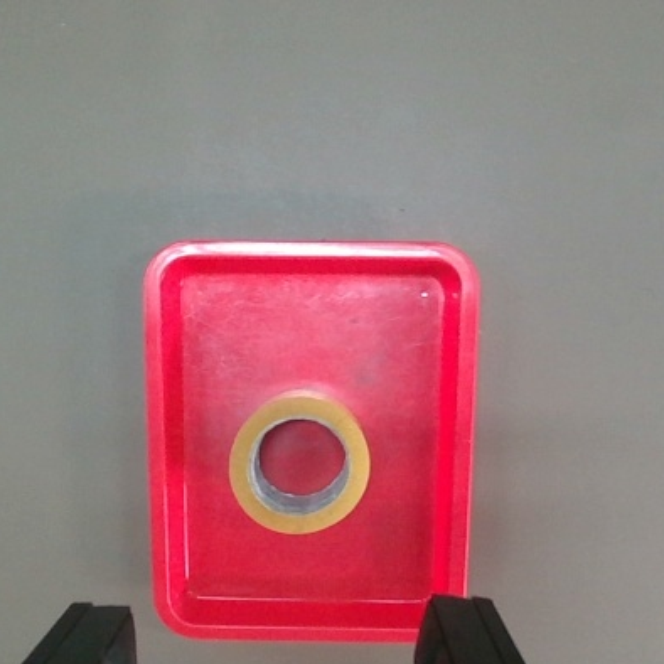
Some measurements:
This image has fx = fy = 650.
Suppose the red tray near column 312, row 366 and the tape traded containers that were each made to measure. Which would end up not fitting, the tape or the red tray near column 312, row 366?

the red tray

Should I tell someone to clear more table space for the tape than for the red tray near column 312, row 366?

no

